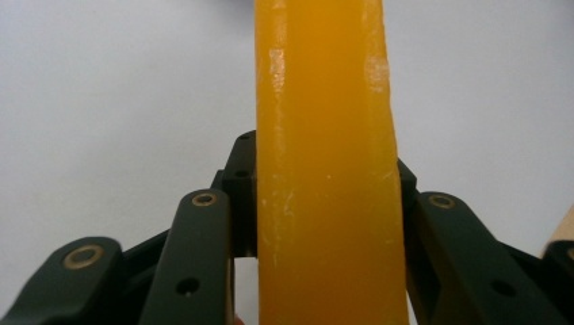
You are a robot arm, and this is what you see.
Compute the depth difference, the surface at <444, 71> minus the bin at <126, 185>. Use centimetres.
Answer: Can't see any bin.
